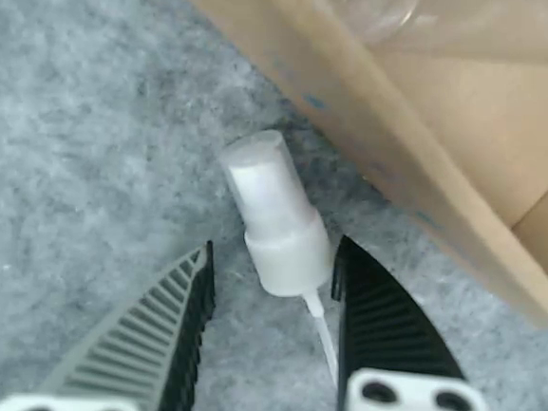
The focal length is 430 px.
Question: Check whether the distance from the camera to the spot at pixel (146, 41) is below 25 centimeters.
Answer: Yep

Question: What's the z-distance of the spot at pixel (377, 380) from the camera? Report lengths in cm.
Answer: 8.0 centimeters

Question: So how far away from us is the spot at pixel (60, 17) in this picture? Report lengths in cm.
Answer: 10.8 centimeters

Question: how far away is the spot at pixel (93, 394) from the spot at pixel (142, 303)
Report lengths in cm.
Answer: 2.7 centimeters

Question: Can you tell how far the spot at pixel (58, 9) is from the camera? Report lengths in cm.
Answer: 10.7 centimeters

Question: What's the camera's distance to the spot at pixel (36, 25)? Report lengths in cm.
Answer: 10.7 centimeters

